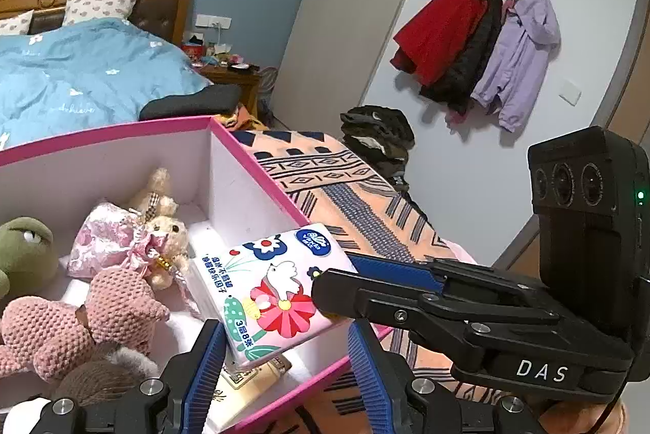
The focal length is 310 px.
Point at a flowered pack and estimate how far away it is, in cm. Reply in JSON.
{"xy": [260, 284], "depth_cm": 12.6}
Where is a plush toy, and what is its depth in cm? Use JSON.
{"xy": [115, 369], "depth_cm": 13.1}
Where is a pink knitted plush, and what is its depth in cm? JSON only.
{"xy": [45, 337], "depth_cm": 13.5}
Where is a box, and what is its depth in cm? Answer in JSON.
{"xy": [53, 180], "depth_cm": 19.8}
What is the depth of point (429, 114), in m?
1.341
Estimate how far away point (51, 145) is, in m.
0.181
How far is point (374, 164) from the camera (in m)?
1.452
